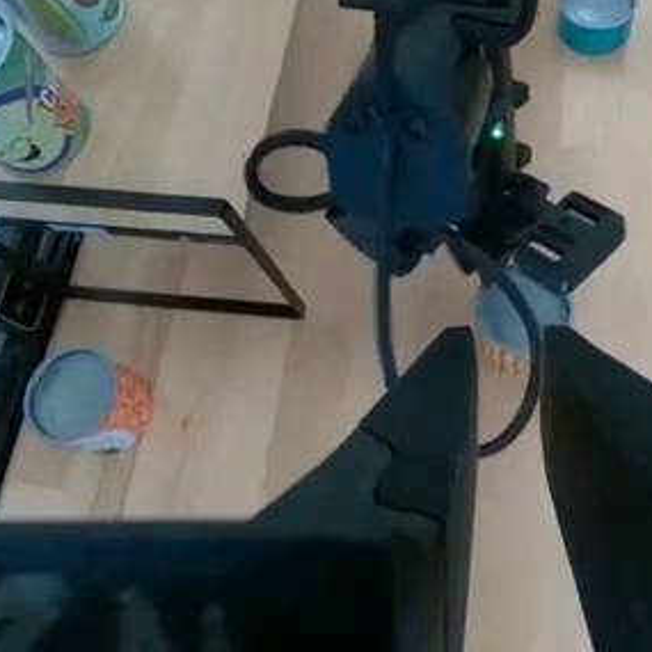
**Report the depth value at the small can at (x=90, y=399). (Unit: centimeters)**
49.0 cm.

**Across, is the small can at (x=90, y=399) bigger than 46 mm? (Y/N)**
Y.

